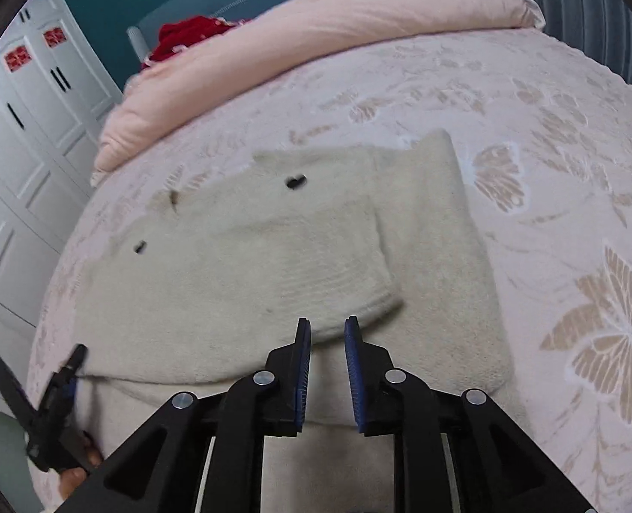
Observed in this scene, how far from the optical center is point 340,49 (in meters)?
0.53

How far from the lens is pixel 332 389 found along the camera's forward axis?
0.423 feet

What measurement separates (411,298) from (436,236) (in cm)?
3.7

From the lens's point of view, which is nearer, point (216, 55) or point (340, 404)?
point (340, 404)

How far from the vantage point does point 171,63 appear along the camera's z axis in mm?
669

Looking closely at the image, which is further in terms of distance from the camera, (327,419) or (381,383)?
(327,419)

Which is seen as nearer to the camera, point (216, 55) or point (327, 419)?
point (327, 419)

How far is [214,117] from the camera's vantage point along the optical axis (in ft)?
1.71

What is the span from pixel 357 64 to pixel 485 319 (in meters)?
0.55

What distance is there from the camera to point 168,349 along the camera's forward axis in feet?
0.55

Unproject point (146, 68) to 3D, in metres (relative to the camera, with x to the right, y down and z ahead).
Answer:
(-0.731, -0.804, 0.743)

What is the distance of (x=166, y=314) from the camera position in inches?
7.58

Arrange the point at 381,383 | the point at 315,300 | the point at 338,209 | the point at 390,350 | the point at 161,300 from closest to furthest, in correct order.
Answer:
the point at 381,383 → the point at 390,350 → the point at 315,300 → the point at 338,209 → the point at 161,300

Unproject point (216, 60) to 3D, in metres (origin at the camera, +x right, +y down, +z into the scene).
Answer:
(-0.255, -0.495, 0.499)

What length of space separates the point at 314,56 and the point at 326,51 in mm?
33

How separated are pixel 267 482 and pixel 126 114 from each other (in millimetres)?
946

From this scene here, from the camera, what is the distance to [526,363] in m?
0.11

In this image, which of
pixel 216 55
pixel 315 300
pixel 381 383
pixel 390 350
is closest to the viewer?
pixel 381 383

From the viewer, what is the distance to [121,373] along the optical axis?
0.559 feet

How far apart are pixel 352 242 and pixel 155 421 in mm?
134

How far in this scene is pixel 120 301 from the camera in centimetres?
23.3

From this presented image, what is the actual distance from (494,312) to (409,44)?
70.4cm

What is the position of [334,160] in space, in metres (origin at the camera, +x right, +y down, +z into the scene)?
(0.017, -0.089, 0.234)
